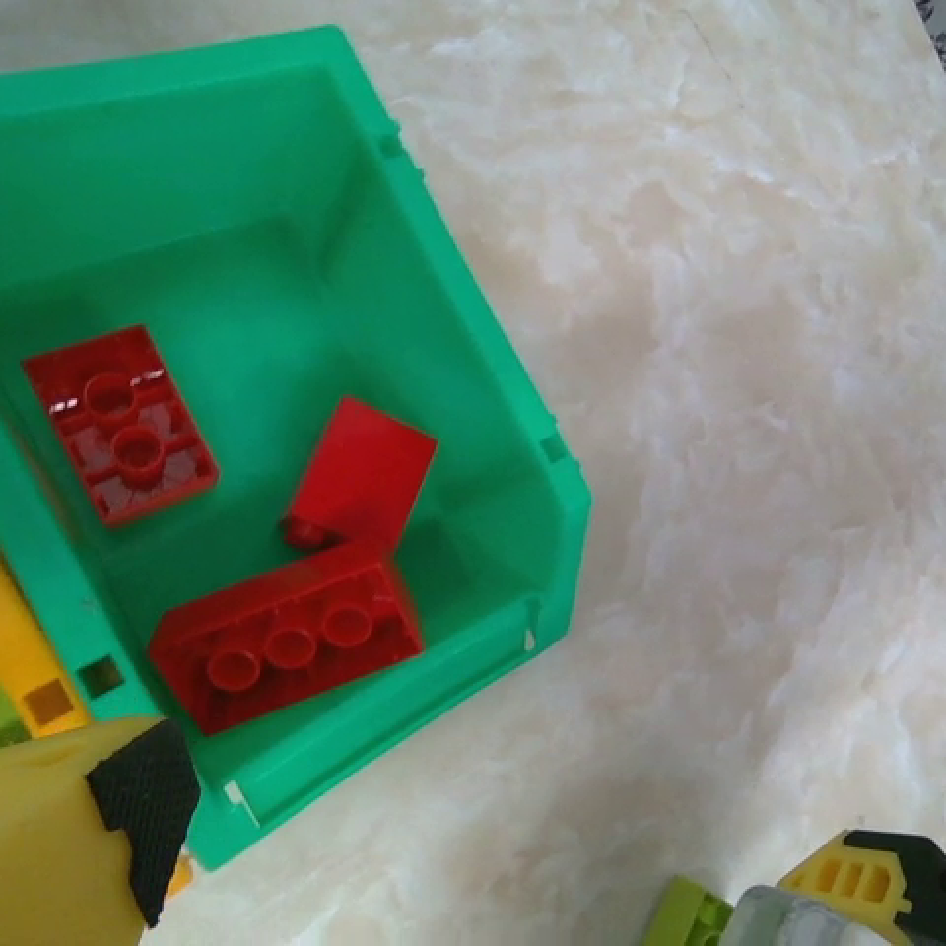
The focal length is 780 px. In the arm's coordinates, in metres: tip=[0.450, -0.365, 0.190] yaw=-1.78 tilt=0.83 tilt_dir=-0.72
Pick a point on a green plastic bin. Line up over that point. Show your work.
Green plastic bin: at (223, 198)
Spot straight below the gripper: (340, 712)
Offset right in the picture ~ -0.043 m
Offset up in the picture ~ 0.153 m
Picture right, in the arm's axes = (cos(yaw), sin(yaw)) = (cos(-1.78), sin(-1.78)) = (-0.208, -0.978)
Picture up, in the arm's axes = (-sin(yaw), cos(yaw)) = (0.978, -0.208)
Move = offset right * picture right + offset up * picture up = -0.043 * (-0.208, -0.978) + 0.153 * (0.978, -0.208) = (0.159, 0.010) m
New position = tip + move = (0.450, -0.365) + (0.159, 0.010) = (0.609, -0.355) m
Distance to move = sqrt(0.159**2 + 0.010**2) = 0.159 m
Already lined up (within 0.02 m)? 0.159 >= 0.02, so no
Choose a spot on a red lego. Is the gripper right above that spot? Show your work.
Red lego: at (109, 395)
Spot straight below the gripper: (340, 712)
Offset right in the picture ~ -0.065 m
Offset up in the picture ~ 0.083 m
Picture right, in the arm's axes = (cos(yaw), sin(yaw)) = (cos(-1.78), sin(-1.78)) = (-0.208, -0.978)
Picture up, in the arm's axes = (-sin(yaw), cos(yaw)) = (0.978, -0.208)
Move = offset right * picture right + offset up * picture up = -0.065 * (-0.208, -0.978) + 0.083 * (0.978, -0.208) = (0.095, 0.046) m
New position = tip + move = (0.450, -0.365) + (0.095, 0.046) = (0.545, -0.319) m
Distance to move = sqrt(0.095**2 + 0.046**2) = 0.106 m
Lined up (within 0.02 m)? 0.106 >= 0.02, so no
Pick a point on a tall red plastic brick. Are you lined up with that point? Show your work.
Tall red plastic brick: at (371, 462)
Spot straight below the gripper: (340, 712)
Offset right in the picture ~ 0.006 m
Offset up in the picture ~ 0.071 m
Picture right, in the arm's axes = (cos(yaw), sin(yaw)) = (cos(-1.78), sin(-1.78)) = (-0.208, -0.978)
Picture up, in the arm's axes = (-sin(yaw), cos(yaw)) = (0.978, -0.208)
Move = offset right * picture right + offset up * picture up = 0.006 * (-0.208, -0.978) + 0.071 * (0.978, -0.208) = (0.068, -0.021) m
New position = tip + move = (0.450, -0.365) + (0.068, -0.021) = (0.518, -0.386) m
Distance to move = sqrt(0.068**2 + (-0.021)**2) = 0.071 m
Lined up (within 0.02 m)? 0.071 >= 0.02, so no
